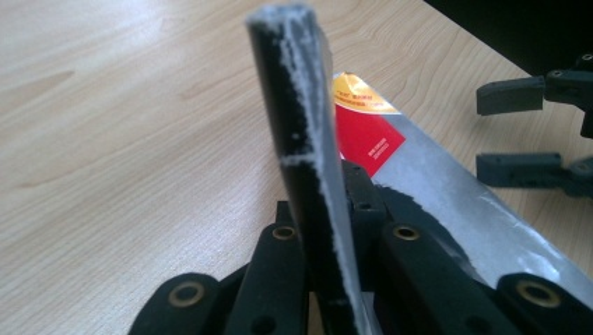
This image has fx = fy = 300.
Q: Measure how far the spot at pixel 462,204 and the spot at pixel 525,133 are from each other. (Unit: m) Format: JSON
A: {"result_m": 0.12}
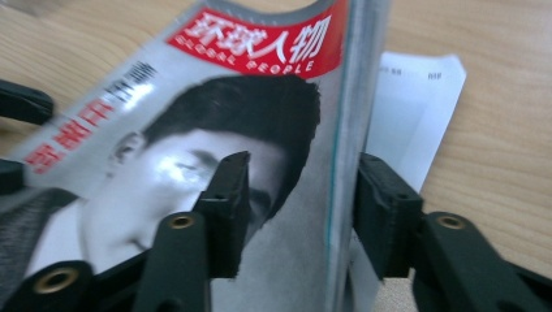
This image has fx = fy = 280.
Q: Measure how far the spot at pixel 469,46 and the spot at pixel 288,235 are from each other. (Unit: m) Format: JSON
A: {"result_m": 0.18}
